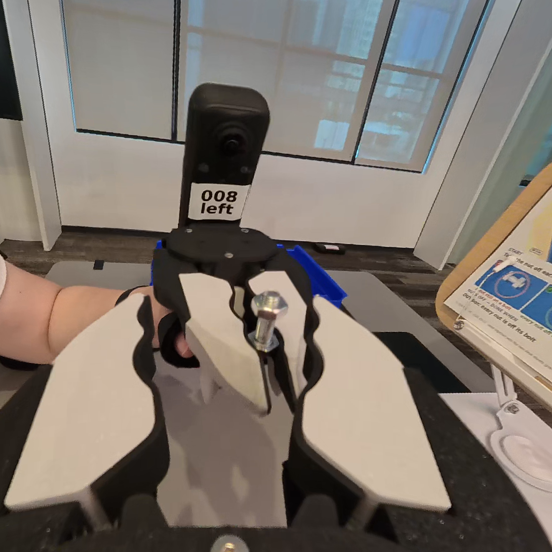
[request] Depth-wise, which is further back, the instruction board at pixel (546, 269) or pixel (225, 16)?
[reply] Pixel (225, 16), I'd say.
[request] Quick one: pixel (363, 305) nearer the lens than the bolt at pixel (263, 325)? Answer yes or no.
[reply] no
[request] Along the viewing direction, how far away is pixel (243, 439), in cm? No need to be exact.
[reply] Depth: 37 centimetres.
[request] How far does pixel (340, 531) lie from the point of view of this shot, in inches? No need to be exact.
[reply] 2 inches.
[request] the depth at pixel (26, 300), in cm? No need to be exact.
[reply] I'd say 34 centimetres.
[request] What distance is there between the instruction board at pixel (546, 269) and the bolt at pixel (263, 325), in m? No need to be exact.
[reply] My estimate is 0.38 metres.
